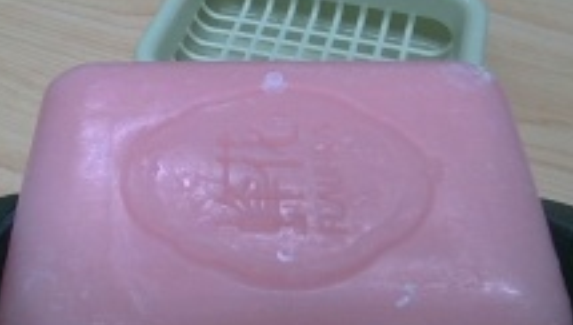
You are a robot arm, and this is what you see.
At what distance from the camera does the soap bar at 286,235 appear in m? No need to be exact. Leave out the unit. 0.08
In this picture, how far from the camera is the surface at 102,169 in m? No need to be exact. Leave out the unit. 0.08
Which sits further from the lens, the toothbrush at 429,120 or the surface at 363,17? not in view
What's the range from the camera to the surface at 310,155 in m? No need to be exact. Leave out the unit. 0.08
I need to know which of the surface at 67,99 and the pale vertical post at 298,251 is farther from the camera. no pale vertical post in this image
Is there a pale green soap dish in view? yes
